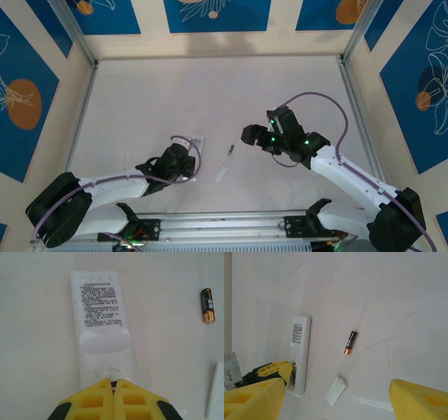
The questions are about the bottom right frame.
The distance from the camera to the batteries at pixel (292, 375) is 12.4 inches.
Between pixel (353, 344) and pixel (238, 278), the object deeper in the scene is pixel (238, 278).
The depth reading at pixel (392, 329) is 8.1 inches.
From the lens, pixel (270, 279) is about 16.3 inches away.
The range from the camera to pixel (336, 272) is 10.6 inches.
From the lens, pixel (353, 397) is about 9.5 inches away.
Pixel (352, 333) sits 9.2 inches from the camera.
